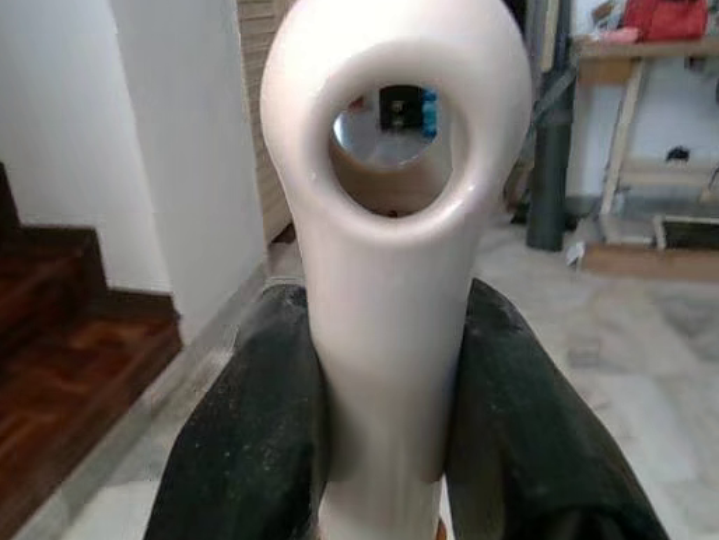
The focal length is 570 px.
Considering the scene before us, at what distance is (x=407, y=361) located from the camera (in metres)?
0.070

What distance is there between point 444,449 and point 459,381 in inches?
0.51

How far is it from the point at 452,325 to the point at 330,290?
0.016 metres

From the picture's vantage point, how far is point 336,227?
63 millimetres

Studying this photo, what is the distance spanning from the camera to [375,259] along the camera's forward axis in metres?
0.063

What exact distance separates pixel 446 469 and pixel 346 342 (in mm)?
33

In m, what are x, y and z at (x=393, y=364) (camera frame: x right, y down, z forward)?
(0.004, 0.011, 0.069)

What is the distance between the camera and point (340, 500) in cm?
8.3

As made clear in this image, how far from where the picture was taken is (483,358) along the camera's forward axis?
77 mm

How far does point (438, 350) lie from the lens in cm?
7.2

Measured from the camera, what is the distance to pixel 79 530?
40.04 inches

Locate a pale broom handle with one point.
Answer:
(392,225)

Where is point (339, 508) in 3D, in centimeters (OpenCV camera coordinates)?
(-0.3, 3.6, 8.5)

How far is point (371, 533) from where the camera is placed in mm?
89
